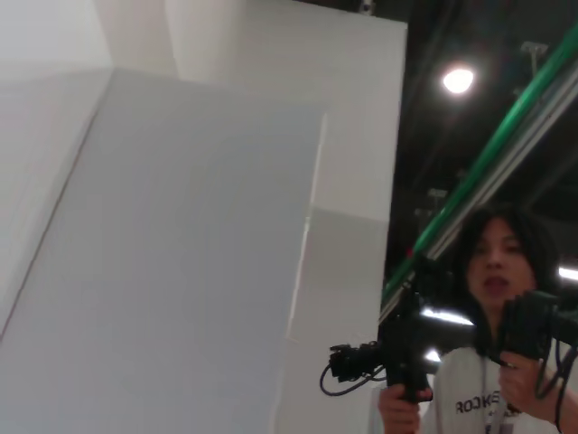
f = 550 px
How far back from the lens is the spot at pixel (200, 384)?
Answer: 0.758 m.
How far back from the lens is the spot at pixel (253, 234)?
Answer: 0.865 m.
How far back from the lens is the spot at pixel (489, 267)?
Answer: 1.154 m.
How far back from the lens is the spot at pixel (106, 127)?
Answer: 0.950 m.
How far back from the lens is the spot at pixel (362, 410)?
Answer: 1.763 m.
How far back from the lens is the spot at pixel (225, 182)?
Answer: 0.908 m.
